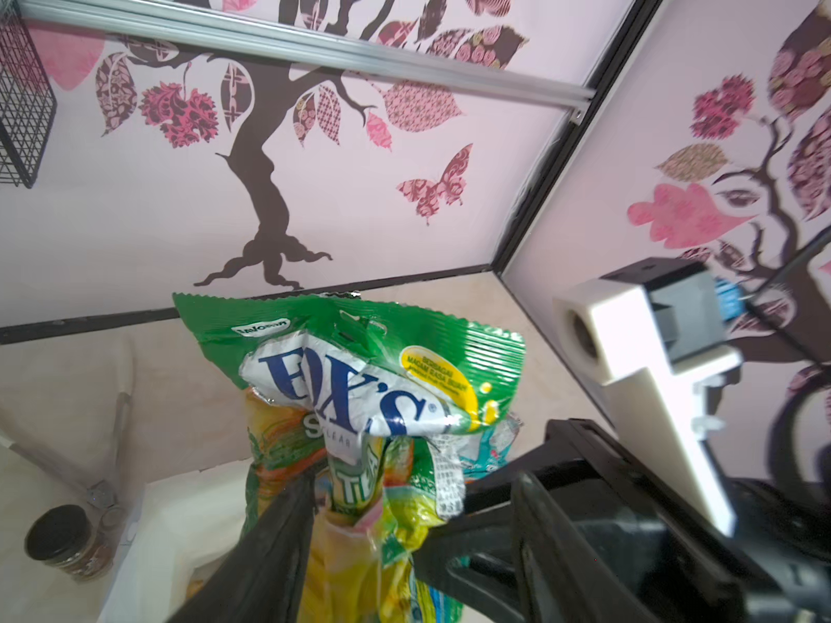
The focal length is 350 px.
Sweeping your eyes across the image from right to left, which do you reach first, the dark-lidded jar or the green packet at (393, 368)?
The green packet
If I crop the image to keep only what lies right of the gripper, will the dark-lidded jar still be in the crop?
No
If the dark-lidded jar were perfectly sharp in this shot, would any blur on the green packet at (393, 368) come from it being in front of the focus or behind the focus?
In front of the focus
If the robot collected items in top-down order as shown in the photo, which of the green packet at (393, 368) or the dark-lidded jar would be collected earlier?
The green packet
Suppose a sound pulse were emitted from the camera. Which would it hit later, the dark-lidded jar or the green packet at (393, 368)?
The dark-lidded jar
